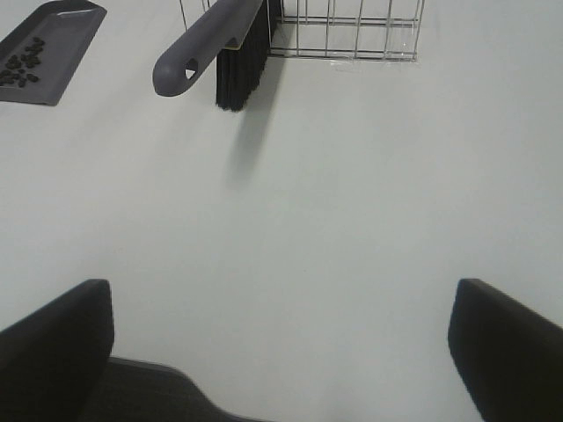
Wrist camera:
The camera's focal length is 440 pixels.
How far does the camera sit from the point at column 515, row 196? Report lengths in centimeters. Just the number.
41.2
The point at column 144, row 399 to the point at column 420, row 236, how far? Report lengths in centimeters. Just the number.
25.8
How far does the brush near column 215, row 48 lie from the point of view of this shot? Report lengths in centimeters. Just the number.
37.3
